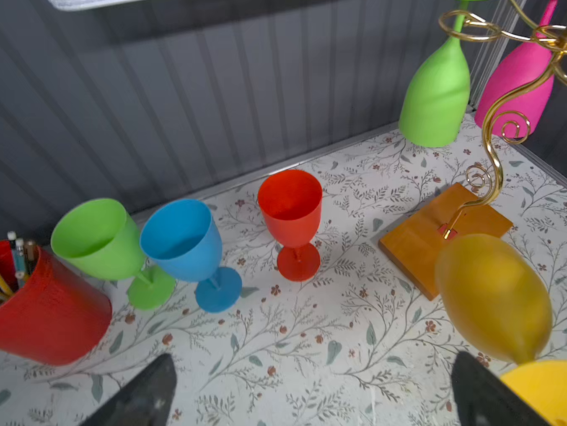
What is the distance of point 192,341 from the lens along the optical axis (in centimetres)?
44.1

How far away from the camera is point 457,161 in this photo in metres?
0.583

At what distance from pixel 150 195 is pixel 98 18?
0.303 metres

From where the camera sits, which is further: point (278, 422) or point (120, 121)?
point (120, 121)

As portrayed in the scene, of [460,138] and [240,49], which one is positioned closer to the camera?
[240,49]

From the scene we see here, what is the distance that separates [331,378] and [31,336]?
0.375 m

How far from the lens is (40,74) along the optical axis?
0.414 metres

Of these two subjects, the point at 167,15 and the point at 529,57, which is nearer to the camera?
the point at 529,57

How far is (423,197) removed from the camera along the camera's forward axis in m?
0.539

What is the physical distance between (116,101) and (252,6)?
0.252m

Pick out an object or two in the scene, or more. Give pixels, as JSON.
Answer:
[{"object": "wine glass rack", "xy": [415, 239]}]

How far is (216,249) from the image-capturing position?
0.372m

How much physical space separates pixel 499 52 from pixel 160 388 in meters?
0.880

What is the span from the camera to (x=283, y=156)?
66.4cm

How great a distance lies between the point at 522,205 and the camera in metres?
0.500

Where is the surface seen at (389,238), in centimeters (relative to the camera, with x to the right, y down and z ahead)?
(18.7, 4.1, 47.4)

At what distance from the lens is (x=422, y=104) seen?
33.8 centimetres

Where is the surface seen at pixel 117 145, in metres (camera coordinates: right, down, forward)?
(-0.281, -0.110, 0.516)
